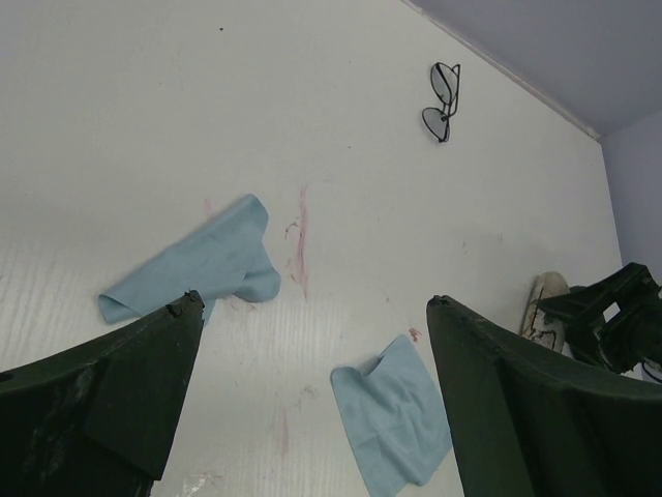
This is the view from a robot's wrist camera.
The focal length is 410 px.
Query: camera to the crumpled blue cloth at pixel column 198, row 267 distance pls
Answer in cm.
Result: It's 31.9 cm away.
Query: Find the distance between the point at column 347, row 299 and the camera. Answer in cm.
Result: About 39.9 cm from the camera.
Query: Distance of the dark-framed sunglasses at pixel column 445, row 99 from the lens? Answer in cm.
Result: Looks like 57.4 cm.
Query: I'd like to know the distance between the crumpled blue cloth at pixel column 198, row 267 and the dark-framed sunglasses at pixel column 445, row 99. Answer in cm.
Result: Around 43.4 cm, point to point.
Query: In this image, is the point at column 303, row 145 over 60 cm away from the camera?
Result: No.
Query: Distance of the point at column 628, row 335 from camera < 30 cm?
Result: No.
